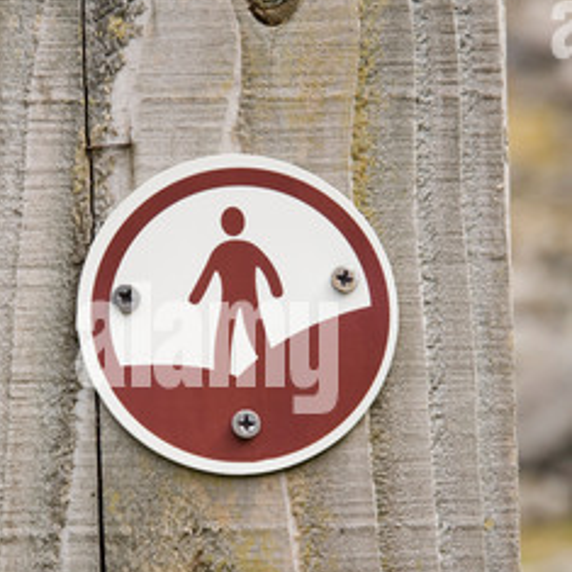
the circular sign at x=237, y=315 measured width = 7.7 centimeters
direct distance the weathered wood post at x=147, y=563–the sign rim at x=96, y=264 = 7.3 centimeters
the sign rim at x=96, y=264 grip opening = 7.7 centimeters
